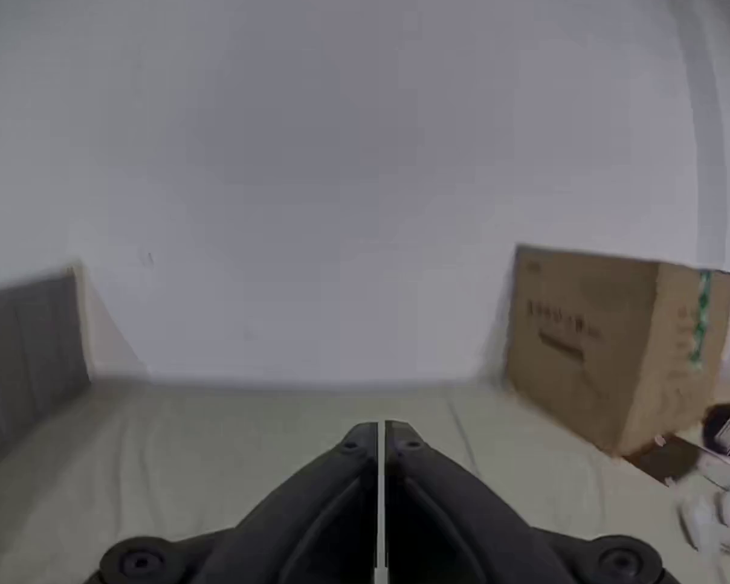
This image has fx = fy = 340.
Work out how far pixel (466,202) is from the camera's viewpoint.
109.3 centimetres

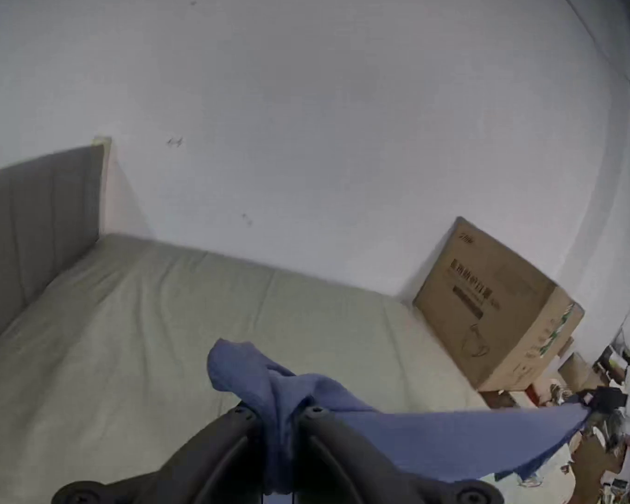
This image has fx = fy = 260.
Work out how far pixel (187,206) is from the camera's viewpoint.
91.2 centimetres

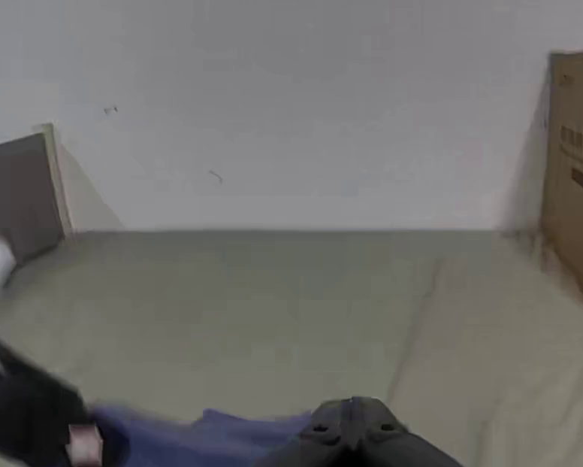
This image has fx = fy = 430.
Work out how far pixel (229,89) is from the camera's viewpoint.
112.1 centimetres

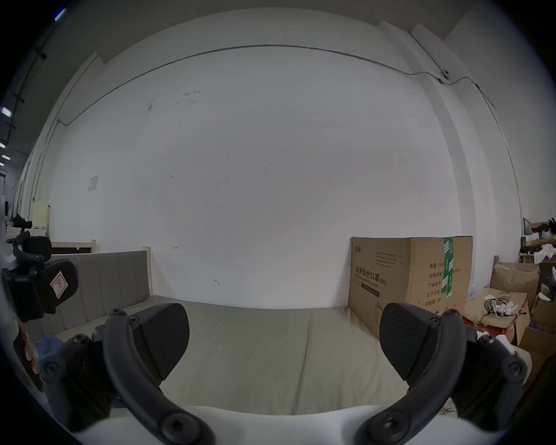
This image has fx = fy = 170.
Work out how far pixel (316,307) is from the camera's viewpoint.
107.8 centimetres

